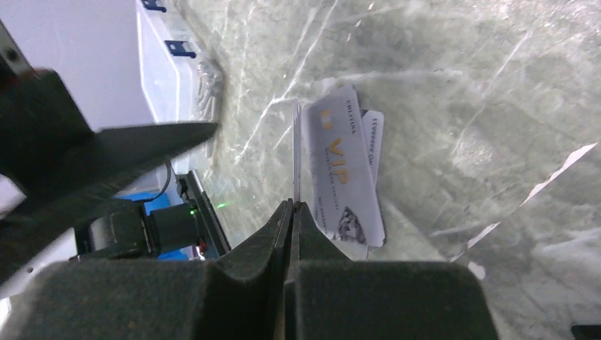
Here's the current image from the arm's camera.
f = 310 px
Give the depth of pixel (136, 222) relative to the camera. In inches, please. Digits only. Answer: 15.0
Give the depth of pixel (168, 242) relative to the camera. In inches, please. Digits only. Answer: 16.0
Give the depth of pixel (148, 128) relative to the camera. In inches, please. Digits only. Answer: 6.8
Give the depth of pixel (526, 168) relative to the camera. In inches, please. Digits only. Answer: 4.1
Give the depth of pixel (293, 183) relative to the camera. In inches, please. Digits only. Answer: 8.9
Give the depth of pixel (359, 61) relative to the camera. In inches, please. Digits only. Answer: 6.2
